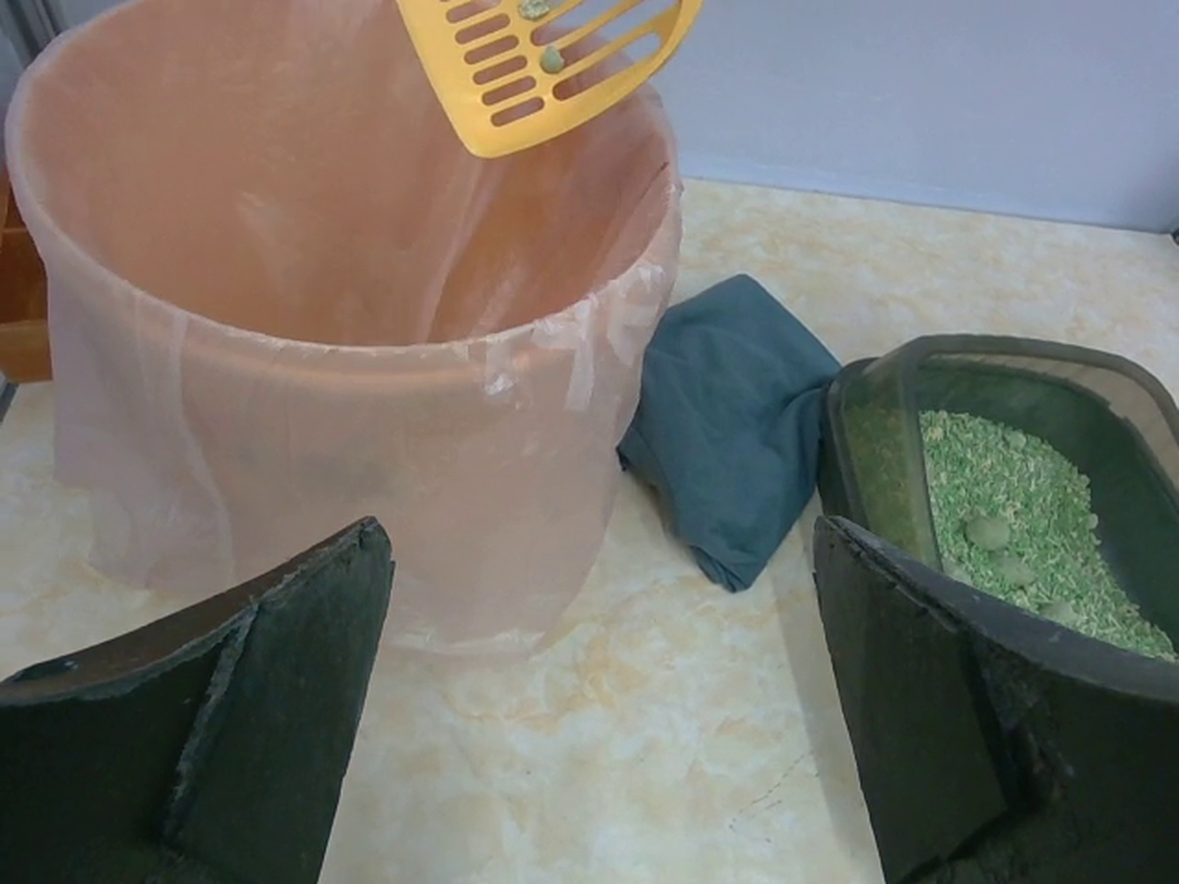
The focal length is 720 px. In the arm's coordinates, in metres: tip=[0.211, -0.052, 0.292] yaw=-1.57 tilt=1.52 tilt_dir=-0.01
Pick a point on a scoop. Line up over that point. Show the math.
Scoop: at (544, 65)
Going straight down, the gripper lands at: (500, 802)
Error right in the image ≈ -0.023 m, after correcting for the viewing angle (in raw pixels, the point is right of the landing spot)
Error up in the image ≈ 0.198 m
Image right, in the arm's axes = (cos(yaw), sin(yaw)) = (cos(-1.57), sin(-1.57)) = (0.001, -1.000)
Image up, in the arm's axes = (-sin(yaw), cos(yaw)) = (1.000, 0.001)
Move = error right · image right + error up · image up = -0.023 · (0.001, -1.000) + 0.198 · (1.000, 0.001) = (0.198, 0.023) m
Target = tip + move = (0.211, -0.052) + (0.198, 0.023) = (0.409, -0.029) m
Length of the move = √(0.198² + 0.023²) = 0.199 m
Lined up already (within 0.02 m)? 0.199 ≥ 0.02, so no
